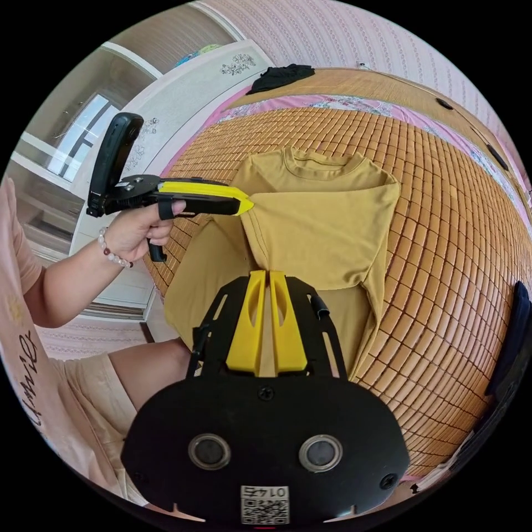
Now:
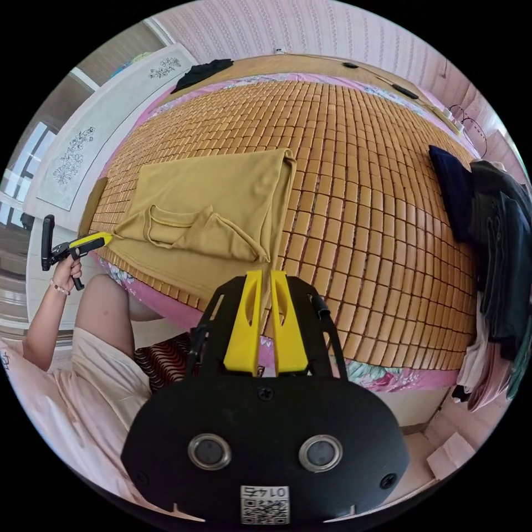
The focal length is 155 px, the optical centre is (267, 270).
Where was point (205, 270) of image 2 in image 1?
hidden
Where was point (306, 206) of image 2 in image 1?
[397, 363]
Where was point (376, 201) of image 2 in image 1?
[453, 363]
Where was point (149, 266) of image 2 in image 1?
hidden
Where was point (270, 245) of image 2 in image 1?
hidden
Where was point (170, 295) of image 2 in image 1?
hidden
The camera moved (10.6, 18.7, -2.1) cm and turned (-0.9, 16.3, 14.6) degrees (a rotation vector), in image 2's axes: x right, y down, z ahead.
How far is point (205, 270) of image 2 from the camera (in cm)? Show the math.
Same point in image 1: hidden, so can't triangulate
Depth ≈ 24.3 cm
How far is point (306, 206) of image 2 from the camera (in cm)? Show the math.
Same point in image 1: (397, 363)
Lens distortion: too large to triangulate
Depth ≈ 22.8 cm
